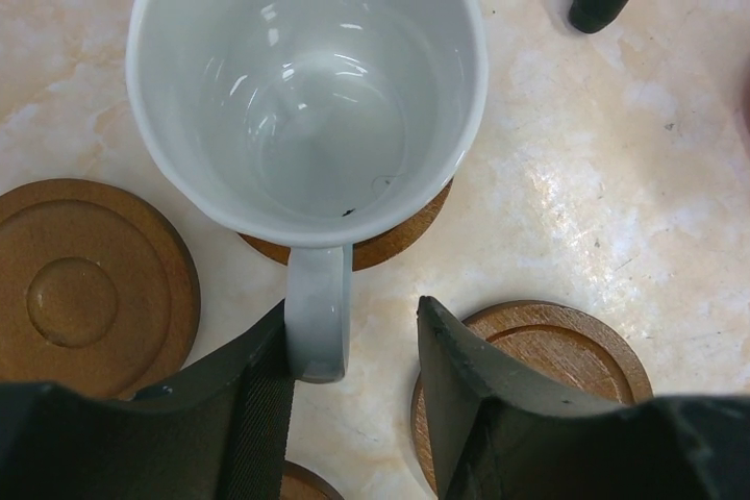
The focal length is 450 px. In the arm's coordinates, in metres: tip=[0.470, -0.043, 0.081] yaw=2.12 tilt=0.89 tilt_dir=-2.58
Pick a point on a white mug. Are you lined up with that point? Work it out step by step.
White mug: at (305, 104)
Going straight down, the gripper lands at: (358, 308)
Gap right in the image ≈ -0.022 m
Gap up in the image ≈ 0.078 m
Image right, in the arm's axes = (cos(yaw), sin(yaw)) = (cos(2.12), sin(2.12)) = (-0.522, 0.853)
Image up, in the arm's axes = (-sin(yaw), cos(yaw)) = (-0.853, -0.522)
Move = gap right × image right + gap up × image up = -0.022 × (-0.522, 0.853) + 0.078 × (-0.853, -0.522) = (-0.055, -0.059) m
Target = tip + move = (0.470, -0.043) + (-0.055, -0.059) = (0.415, -0.102) m
Length of the move = √((-0.055)² + (-0.059)²) = 0.081 m
Lined up (within 0.02 m)? 0.081 ≥ 0.02, so no
